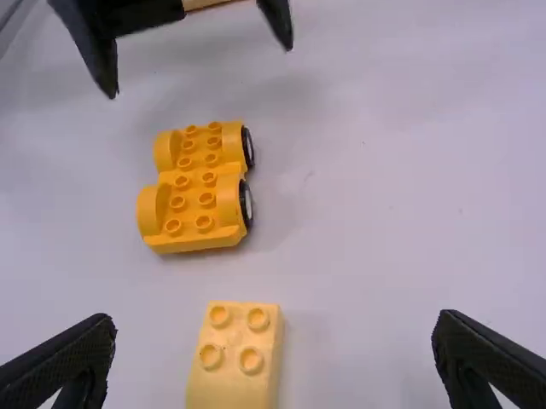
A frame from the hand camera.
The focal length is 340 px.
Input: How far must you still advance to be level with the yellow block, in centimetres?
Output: 3.0 cm
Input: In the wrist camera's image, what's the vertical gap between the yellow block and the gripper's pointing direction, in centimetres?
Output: down 3.5 cm
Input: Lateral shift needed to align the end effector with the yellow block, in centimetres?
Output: left 1.1 cm
